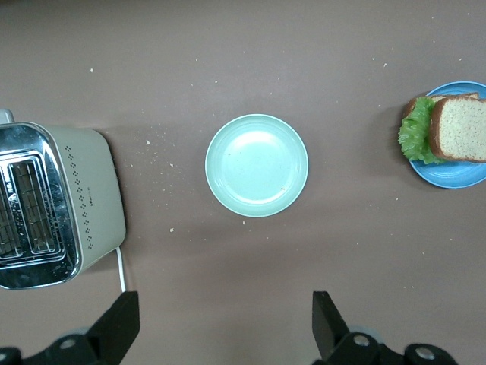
**Question:** To move the toaster farther from the frame's centre, would a left or right pan of the camera help?
**Answer:** right

**Question:** Where would the toaster land, top or bottom, once the image is given a quarter-turn clockwise?
**Answer:** top

